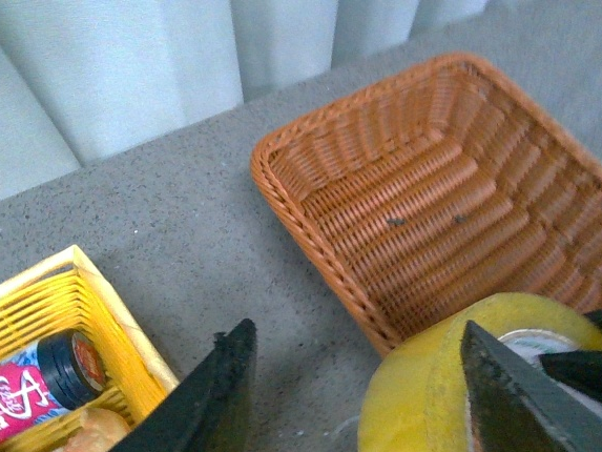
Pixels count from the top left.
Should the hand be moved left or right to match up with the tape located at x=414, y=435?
right
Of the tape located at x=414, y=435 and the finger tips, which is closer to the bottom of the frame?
The tape located at x=414, y=435
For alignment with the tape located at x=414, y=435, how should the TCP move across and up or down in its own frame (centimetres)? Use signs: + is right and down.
[2.1, 4.7]
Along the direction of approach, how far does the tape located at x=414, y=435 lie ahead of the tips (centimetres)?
0.7
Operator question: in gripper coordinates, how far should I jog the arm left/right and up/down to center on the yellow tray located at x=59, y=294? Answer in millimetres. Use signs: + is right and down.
[-173, 85]
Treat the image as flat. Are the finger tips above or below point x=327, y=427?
Above
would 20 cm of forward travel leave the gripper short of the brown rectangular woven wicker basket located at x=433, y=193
Yes
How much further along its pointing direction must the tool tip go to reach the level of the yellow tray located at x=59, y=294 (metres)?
0.139
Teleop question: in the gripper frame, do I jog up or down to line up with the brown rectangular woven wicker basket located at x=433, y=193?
down
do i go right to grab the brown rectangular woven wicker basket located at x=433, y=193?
Yes
